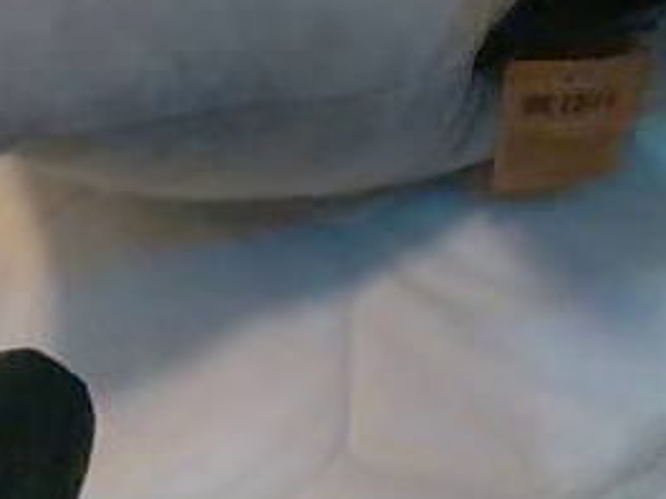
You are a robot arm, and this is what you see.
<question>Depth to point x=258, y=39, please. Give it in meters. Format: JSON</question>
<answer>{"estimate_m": 0.255}</answer>
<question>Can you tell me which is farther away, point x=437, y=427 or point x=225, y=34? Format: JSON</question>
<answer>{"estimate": "point x=437, y=427"}</answer>
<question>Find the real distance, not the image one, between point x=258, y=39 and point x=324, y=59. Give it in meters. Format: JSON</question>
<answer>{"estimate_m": 0.019}</answer>
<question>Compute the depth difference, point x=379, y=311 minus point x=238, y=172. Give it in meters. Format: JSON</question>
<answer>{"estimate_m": 0.051}</answer>
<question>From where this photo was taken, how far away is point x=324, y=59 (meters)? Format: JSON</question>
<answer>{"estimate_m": 0.265}</answer>
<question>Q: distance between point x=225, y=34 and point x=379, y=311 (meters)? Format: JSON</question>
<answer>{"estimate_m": 0.117}</answer>
